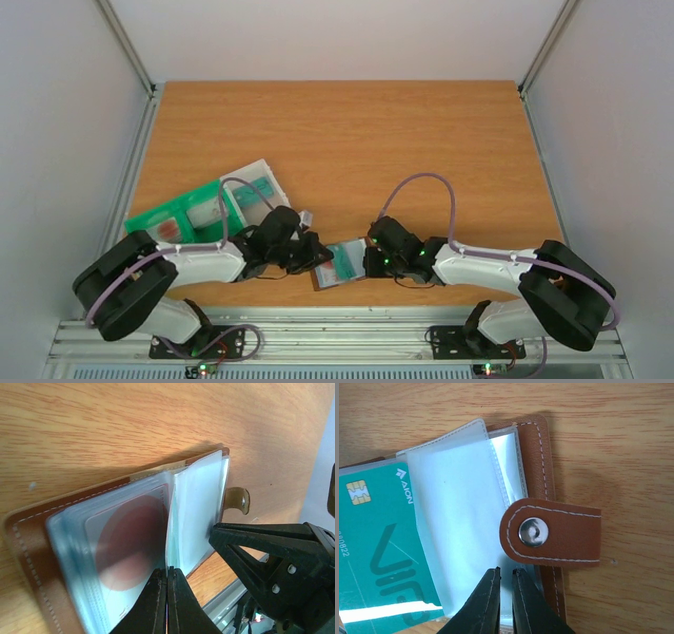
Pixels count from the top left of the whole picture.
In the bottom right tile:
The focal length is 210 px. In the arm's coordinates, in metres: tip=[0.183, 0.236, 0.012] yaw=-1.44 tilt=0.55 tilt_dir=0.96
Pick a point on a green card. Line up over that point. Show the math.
Green card: at (375, 540)
Where the gripper would land: (506, 579)
Error right in the picture ≈ -0.063 m
Error up in the picture ≈ 0.016 m
Picture right, in the arm's axes = (cos(yaw), sin(yaw)) = (cos(-1.44), sin(-1.44)) = (0.130, -0.991)
Picture up, in the arm's axes = (-sin(yaw), cos(yaw)) = (0.991, 0.130)
Move = error right × picture right + error up × picture up = -0.063 × (0.130, -0.991) + 0.016 × (0.991, 0.130) = (0.008, 0.065) m
Target = tip + move = (0.183, 0.236) + (0.008, 0.065) = (0.191, 0.301) m
Length of the move = √(0.008² + 0.065²) = 0.065 m
Lined up already (within 0.02 m)? 0.065 ≥ 0.02, so no
